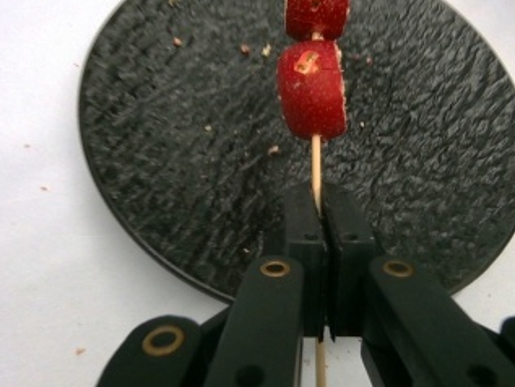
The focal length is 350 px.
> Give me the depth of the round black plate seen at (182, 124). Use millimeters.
157 mm
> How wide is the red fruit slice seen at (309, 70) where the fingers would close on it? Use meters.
0.017 m
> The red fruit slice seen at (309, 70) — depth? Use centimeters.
9.3 cm
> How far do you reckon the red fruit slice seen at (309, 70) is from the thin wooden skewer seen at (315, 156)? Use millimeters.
24 mm
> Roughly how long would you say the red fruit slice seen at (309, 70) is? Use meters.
0.025 m
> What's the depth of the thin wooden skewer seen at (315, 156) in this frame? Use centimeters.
10.2 cm
